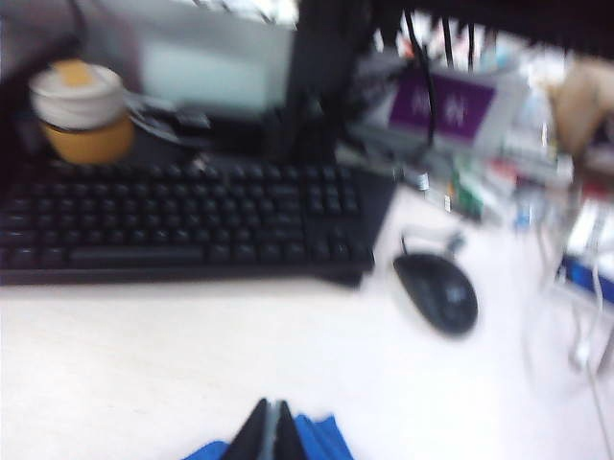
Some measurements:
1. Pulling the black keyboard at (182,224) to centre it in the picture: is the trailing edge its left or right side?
Left.
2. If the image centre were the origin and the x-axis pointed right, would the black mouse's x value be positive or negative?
Positive.
